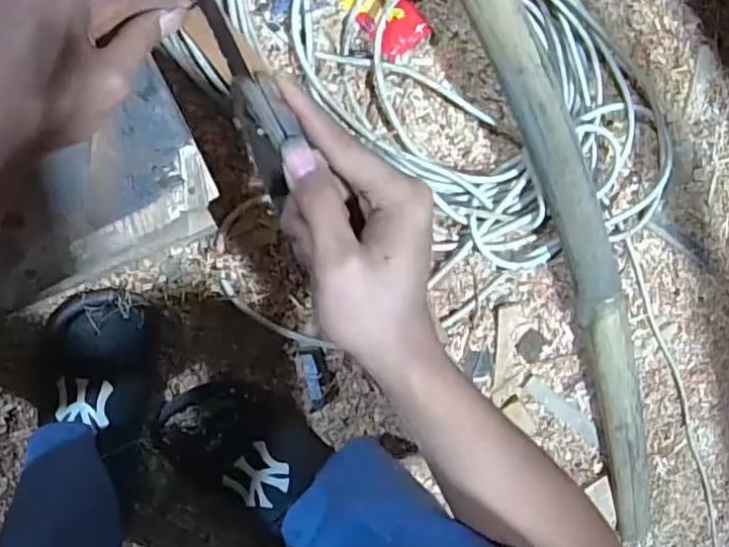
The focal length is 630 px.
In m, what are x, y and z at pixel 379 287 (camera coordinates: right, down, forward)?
(0.007, 0.007, 0.297)

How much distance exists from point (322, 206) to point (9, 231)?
0.178 meters

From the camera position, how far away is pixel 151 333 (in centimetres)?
53.1

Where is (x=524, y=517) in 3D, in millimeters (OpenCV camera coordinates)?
(101, 136, 337)

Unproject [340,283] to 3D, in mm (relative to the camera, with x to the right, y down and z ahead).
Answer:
(-11, 5, 291)

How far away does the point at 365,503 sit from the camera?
46.1 cm

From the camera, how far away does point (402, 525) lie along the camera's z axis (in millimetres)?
401

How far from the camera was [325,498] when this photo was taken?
20.32 inches

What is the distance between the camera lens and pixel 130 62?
0.917 feet

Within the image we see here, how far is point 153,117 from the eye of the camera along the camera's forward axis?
328 millimetres

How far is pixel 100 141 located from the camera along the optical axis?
32.0 cm

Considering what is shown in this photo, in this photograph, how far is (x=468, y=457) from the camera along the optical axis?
0.336 m

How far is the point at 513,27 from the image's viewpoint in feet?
1.498
